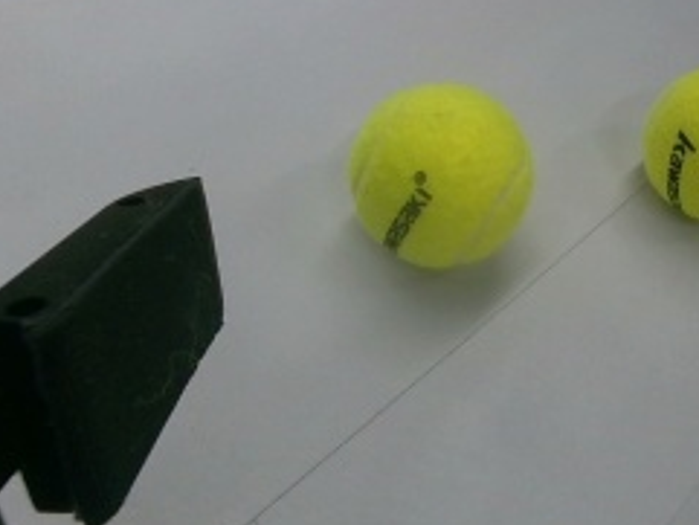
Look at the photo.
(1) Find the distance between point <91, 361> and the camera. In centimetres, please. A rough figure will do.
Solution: The depth is 7 centimetres.
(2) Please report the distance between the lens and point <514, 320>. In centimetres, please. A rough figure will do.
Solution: 23 centimetres from the camera.
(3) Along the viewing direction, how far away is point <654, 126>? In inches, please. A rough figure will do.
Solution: About 9 inches from the camera.
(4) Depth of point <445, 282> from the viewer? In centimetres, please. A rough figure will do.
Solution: That's 24 centimetres.
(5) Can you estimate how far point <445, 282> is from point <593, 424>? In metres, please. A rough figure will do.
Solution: About 0.08 metres apart.
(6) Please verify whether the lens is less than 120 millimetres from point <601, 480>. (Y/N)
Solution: N
